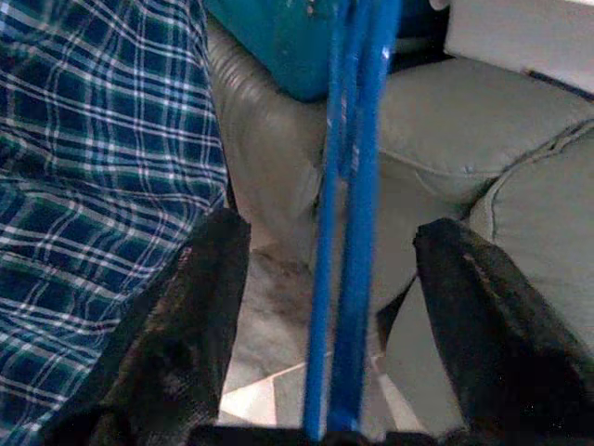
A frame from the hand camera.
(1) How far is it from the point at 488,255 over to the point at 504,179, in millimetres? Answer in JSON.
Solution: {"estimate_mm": 326}
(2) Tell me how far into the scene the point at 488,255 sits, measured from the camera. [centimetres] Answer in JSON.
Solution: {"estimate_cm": 7.6}
